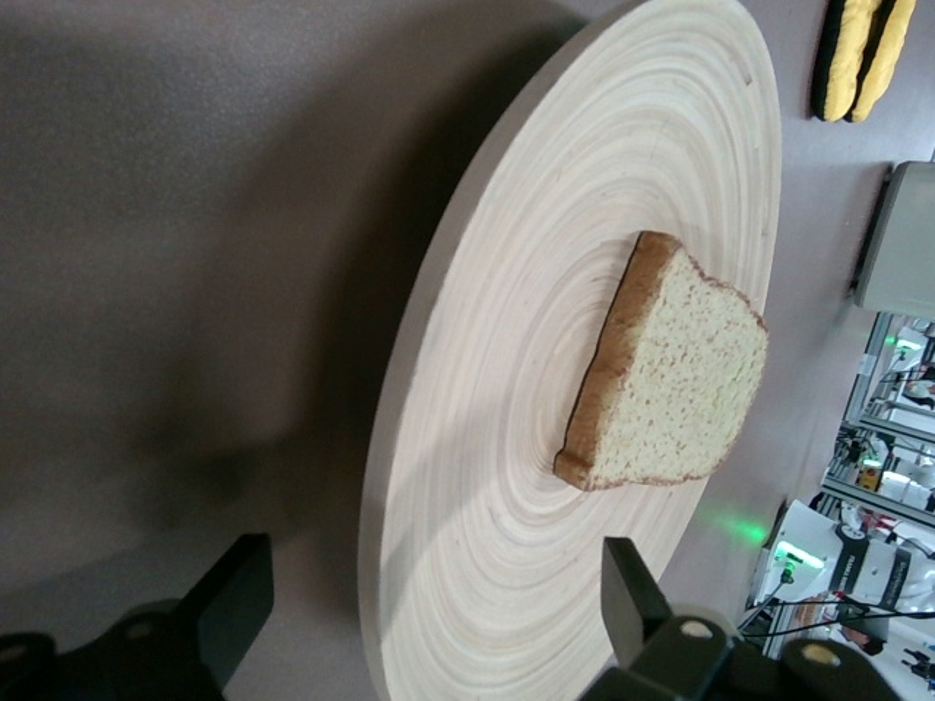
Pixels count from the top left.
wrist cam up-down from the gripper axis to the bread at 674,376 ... up 43 mm
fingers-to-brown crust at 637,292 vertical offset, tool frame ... up 83 mm
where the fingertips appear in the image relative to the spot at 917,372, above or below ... below
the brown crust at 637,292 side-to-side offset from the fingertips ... right 83 mm
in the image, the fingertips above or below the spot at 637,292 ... below
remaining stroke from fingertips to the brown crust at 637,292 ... 93 mm
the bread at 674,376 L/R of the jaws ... right
